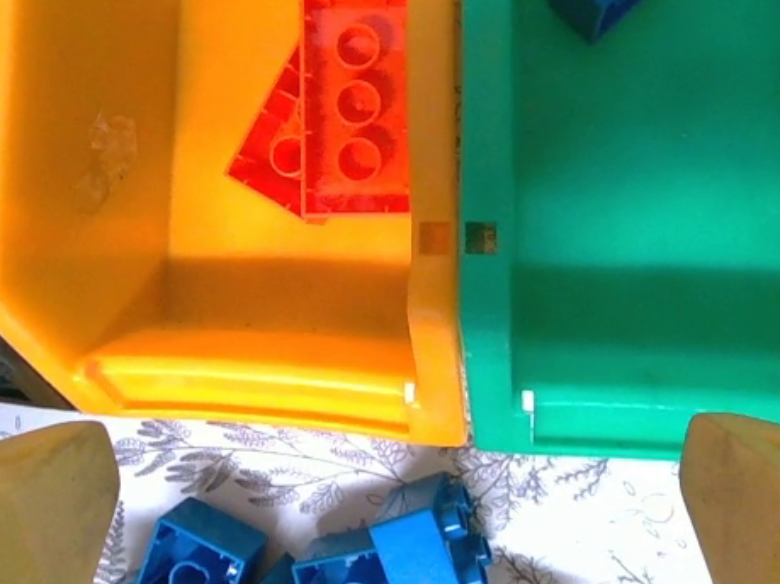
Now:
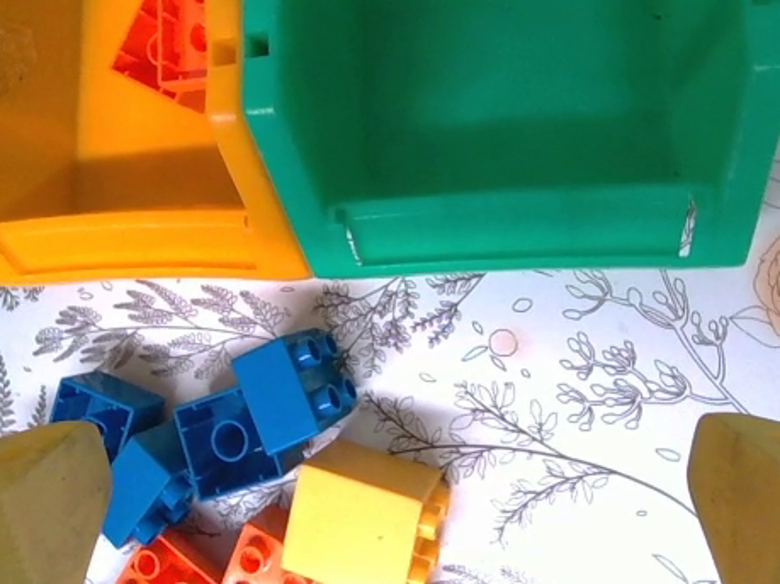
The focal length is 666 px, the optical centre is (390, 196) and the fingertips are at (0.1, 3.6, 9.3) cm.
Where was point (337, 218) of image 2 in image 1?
[526, 406]
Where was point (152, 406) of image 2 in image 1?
[258, 550]
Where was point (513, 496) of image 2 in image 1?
out of view
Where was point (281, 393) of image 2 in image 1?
[427, 568]
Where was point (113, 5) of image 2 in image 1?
[216, 86]
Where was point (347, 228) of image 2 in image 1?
[532, 414]
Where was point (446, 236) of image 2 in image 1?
[640, 424]
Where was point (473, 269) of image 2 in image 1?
[660, 458]
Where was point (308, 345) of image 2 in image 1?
[457, 513]
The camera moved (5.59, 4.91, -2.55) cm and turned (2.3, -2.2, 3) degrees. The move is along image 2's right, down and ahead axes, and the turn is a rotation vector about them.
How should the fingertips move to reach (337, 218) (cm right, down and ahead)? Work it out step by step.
Match in image 1: (526, 406)
Lens distortion: small
With the camera's turn undone = (526, 406) rotated by (-2.3, 2.2, -3) degrees = (567, 430)
Shift in x = 567 - 337 = 230 px
Pixels from centre = 567 - 390 = 177 px
Depth = (focal length * move right - pixels from centre * move ahead) / shift = (666 * 5.59 - 177 * (-2.55)) / 230 = (3722.94 - (-451.35)) / 230 = 4174.29 / 230 = 18.1 cm
Right of the camera = (x - centre x) * depth / focal length = (337 - 390) * 18.1 / 666 = -1.4 cm
Down from the camera = (y - centre y) * depth / focal length = (218 - 196) * 18.1 / 666 = 0.6 cm
From the fingertips = (right, down, depth) - fingertips = (-1.4, 0.6, 18.1) - (0.1, 3.6, 9.3) = (-1.5, -3.0, 8.8) cm
Between the fingers? no
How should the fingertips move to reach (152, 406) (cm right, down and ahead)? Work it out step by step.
Match in image 1: (258, 550)
Lens distortion: small
With the camera's turn undone = (258, 550) rotated by (-2.3, 2.2, -3) degrees = (301, 589)
Shift in y = 589 - 406 = 183 px
Pixels from centre = 589 - 196 = 393 px
Depth = (focal length * move down - pixels from centre * move ahead) / shift = (666 * 4.91 - 393 * (-2.55)) / 183 = (3270.06 - (-1002.15)) / 183 = 4272.21 / 183 = 23.3 cm
Right of the camera = (x - centre x) * depth / focal length = (152 - 390) * 23.3 / 666 = -8.3 cm
Down from the camera = (y - centre y) * depth / focal length = (406 - 196) * 23.3 / 666 = 7.3 cm
From the fingertips = (right, down, depth) - fingertips = (-8.3, 7.3, 23.3) - (0.1, 3.6, 9.3) = (-8.4, 3.7, 14.0) cm
Between the fingers? no
